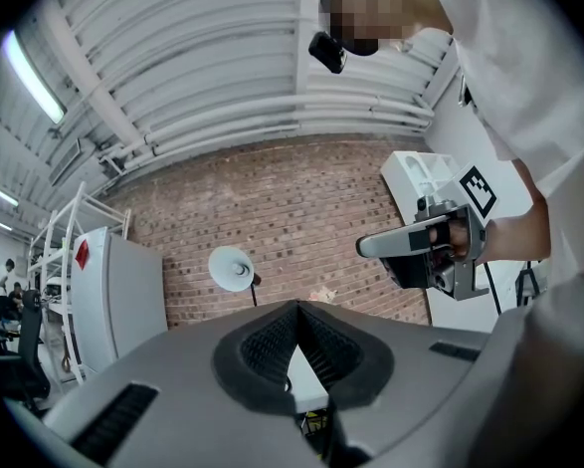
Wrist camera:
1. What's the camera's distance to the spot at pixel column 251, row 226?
About 1177mm
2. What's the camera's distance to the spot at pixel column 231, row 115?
About 1135mm
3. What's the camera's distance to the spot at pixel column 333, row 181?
About 1318mm
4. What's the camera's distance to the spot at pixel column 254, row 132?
About 1289mm
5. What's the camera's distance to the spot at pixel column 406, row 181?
About 1022mm
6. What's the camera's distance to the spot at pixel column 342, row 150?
About 1447mm
